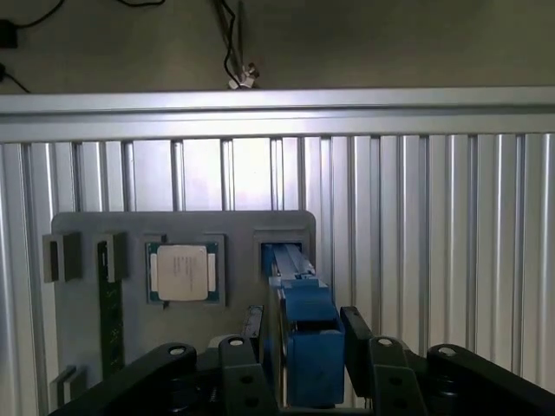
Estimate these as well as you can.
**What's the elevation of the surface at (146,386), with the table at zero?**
around 19.0 centimetres

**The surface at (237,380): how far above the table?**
around 19.2 centimetres

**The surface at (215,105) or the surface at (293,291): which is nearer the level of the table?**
the surface at (215,105)

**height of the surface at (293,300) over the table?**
around 15.1 centimetres

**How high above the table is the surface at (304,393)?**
around 16.3 centimetres

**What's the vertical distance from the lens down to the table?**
around 27.3 centimetres

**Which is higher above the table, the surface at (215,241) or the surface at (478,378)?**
the surface at (478,378)

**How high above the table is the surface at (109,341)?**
around 2.6 centimetres

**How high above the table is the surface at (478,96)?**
around 0.0 centimetres

